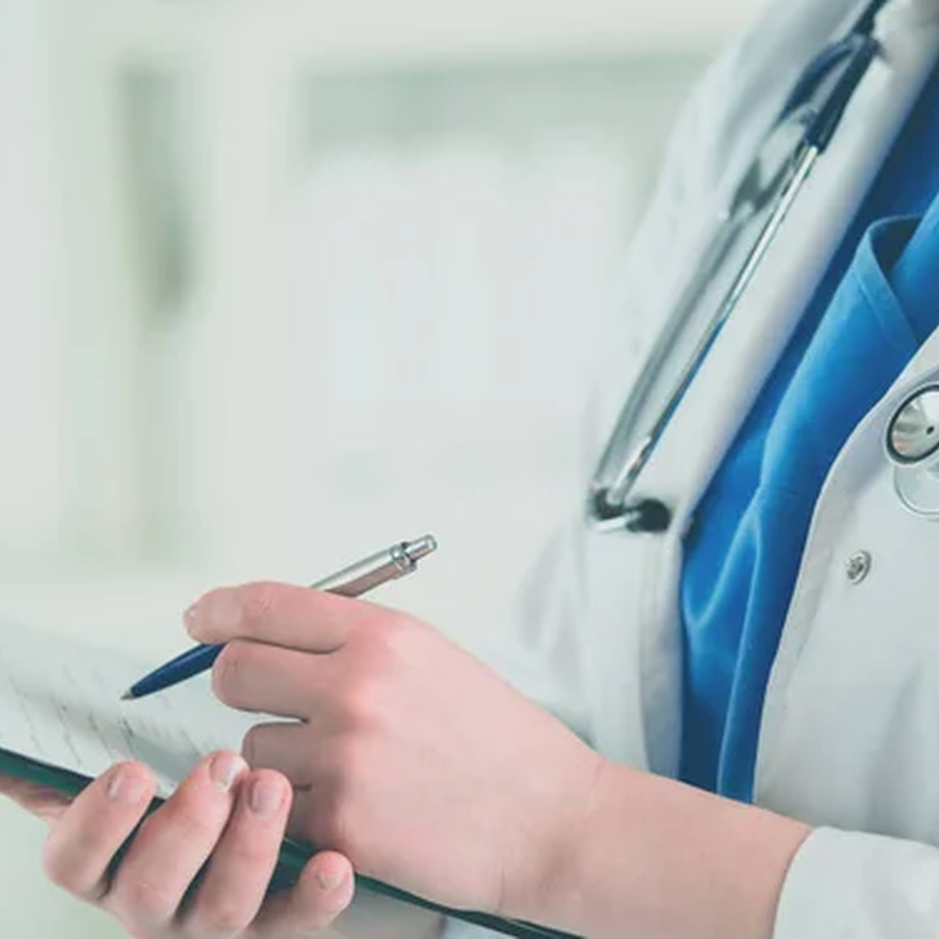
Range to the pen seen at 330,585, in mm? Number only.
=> 863
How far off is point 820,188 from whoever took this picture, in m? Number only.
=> 1.034
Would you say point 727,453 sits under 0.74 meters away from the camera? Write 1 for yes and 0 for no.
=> 0
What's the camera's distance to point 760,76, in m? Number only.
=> 1.137
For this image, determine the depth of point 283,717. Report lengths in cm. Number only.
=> 84.1
